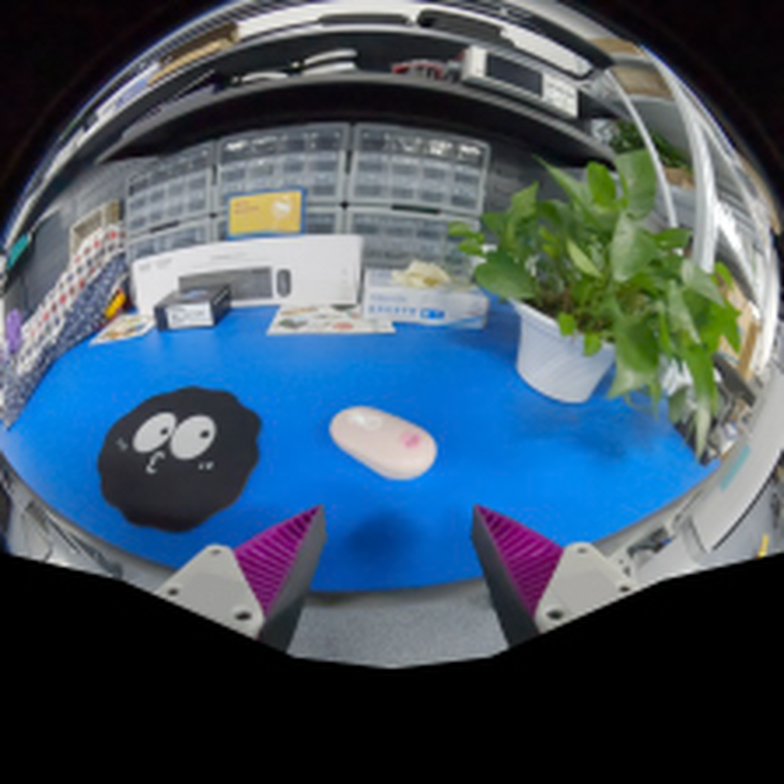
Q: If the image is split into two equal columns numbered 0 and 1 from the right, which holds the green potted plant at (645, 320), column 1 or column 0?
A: Column 0
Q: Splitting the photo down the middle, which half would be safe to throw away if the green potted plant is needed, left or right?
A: Left
